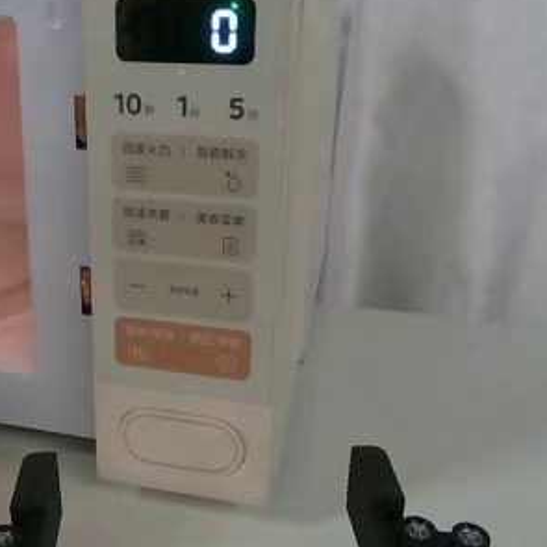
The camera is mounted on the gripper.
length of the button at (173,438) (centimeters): 5.7
